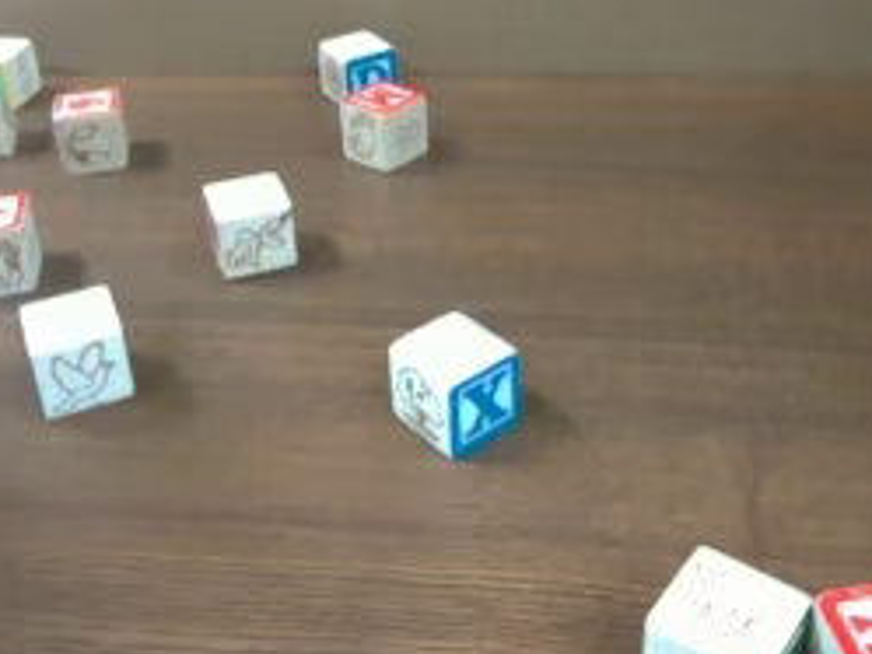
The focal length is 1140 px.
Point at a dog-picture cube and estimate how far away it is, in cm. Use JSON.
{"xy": [453, 365], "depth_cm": 34.6}
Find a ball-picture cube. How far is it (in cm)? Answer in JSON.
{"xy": [71, 327], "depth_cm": 37.3}
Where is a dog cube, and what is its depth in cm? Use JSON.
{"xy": [726, 627], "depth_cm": 26.2}
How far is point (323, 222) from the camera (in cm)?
48.4
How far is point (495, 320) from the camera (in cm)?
41.9
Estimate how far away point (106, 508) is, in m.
0.34
